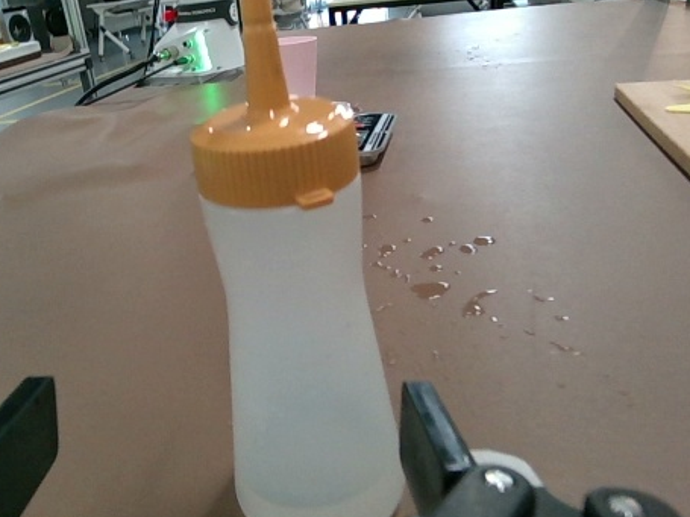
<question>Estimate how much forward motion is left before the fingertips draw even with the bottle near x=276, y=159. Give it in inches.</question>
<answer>About 0.4 in along the axis.</answer>
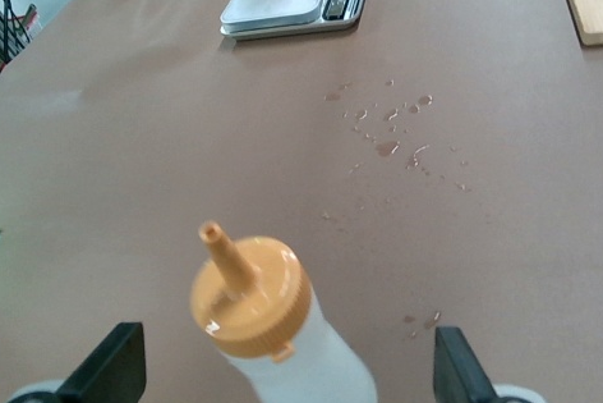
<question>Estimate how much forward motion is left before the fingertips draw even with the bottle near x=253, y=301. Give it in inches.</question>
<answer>About 1.9 in along the axis.</answer>
